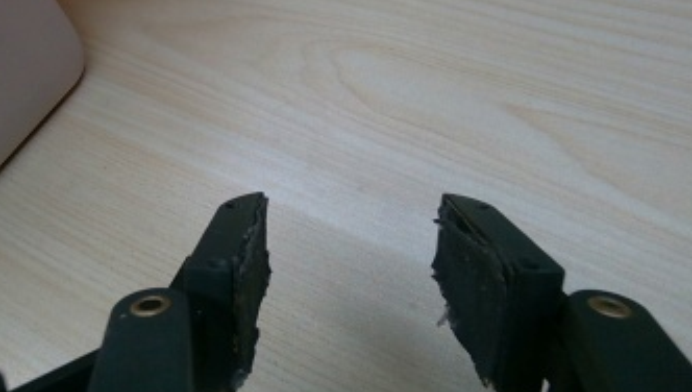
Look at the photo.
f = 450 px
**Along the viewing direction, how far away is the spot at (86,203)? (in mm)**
156 millimeters

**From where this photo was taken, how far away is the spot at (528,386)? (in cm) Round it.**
8 centimeters

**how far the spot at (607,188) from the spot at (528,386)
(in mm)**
101 millimeters

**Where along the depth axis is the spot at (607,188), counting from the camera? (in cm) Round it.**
15 centimeters

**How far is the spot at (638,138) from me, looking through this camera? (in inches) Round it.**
6 inches

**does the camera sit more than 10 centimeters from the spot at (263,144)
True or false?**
true

